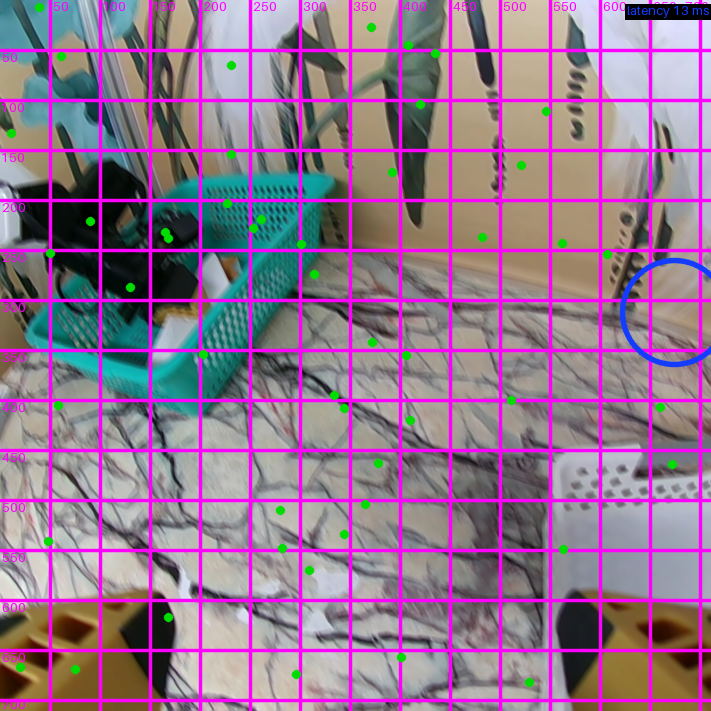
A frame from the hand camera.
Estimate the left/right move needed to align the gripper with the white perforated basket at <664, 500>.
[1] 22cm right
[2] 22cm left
1
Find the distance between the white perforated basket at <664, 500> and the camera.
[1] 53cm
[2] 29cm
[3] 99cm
2
